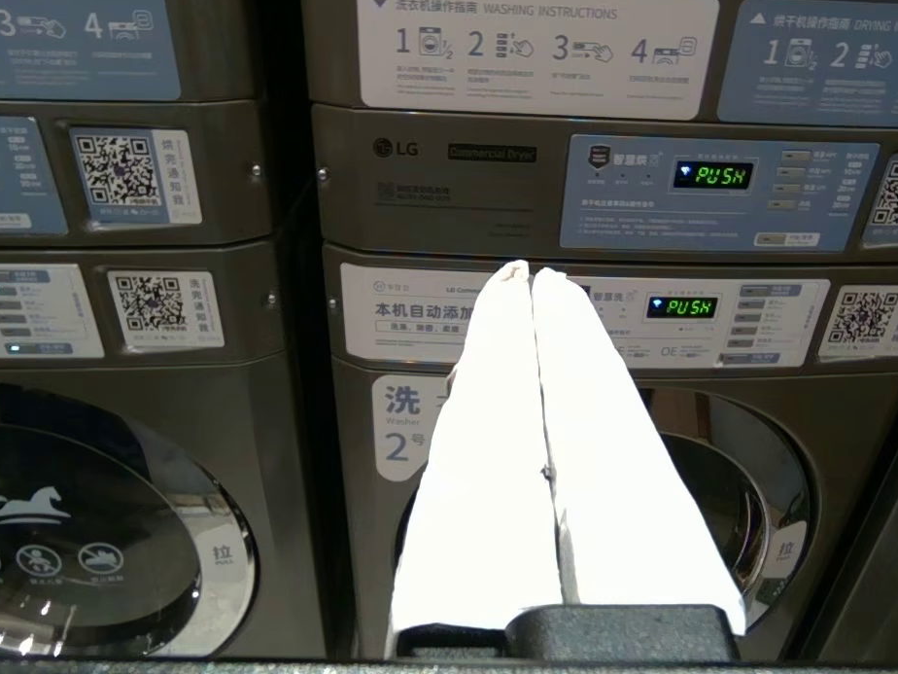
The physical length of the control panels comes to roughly 280 mm.
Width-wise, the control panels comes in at 105 mm.
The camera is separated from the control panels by 574 mm.
